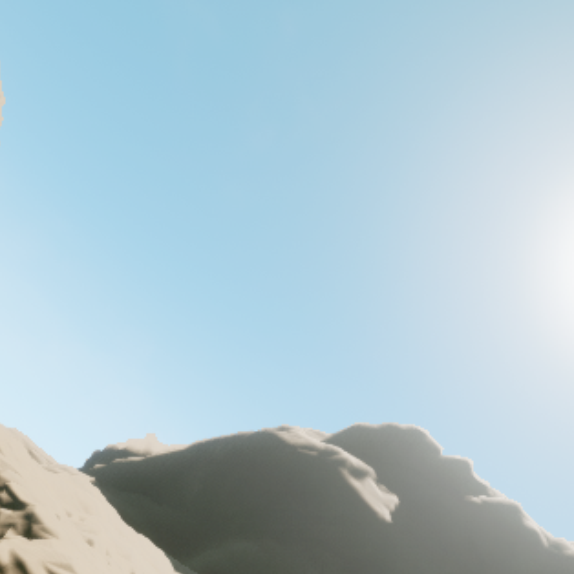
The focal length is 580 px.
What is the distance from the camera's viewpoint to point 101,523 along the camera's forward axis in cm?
1986

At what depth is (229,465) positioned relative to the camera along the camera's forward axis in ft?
158

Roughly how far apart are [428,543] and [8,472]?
140 ft

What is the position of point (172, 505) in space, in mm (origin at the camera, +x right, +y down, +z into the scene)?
(-9756, 18667, 46896)

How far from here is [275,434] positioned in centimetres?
5237

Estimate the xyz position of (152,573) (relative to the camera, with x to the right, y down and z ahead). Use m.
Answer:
(-5.30, 11.35, 21.38)

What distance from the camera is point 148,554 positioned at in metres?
25.5

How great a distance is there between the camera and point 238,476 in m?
46.4

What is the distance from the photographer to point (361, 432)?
60784mm

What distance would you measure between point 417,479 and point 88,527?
148ft

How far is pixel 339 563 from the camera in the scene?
41.9 metres

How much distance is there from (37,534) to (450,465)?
55671mm

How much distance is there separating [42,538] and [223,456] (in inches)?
1481

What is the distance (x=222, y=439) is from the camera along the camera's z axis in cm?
5249

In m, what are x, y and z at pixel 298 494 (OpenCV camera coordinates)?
(0.69, 16.22, 44.59)

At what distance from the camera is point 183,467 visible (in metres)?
50.4
